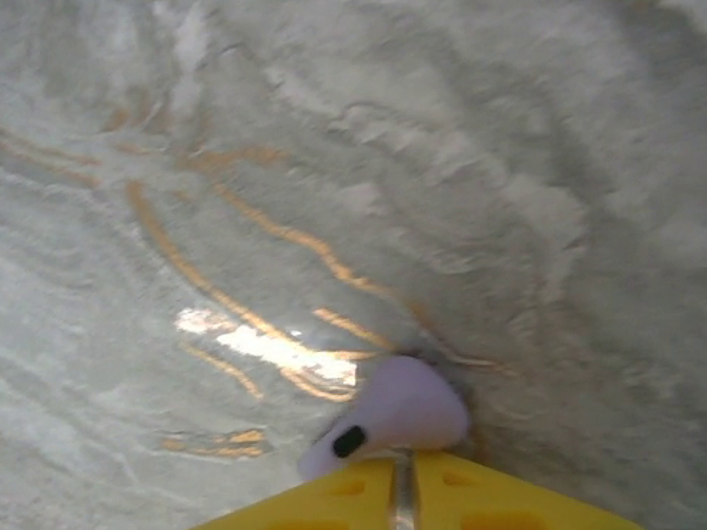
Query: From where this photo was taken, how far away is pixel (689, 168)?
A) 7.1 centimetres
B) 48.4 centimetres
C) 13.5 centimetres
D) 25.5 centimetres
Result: A)
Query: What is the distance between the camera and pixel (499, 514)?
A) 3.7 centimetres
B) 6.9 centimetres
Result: B)
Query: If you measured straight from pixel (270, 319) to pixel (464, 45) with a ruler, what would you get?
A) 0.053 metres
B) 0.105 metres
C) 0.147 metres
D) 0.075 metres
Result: A)
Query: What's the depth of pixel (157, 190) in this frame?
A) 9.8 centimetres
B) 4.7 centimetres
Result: A)
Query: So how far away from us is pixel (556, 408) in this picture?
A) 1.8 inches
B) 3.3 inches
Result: B)
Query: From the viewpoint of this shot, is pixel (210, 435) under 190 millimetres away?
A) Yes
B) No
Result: A)
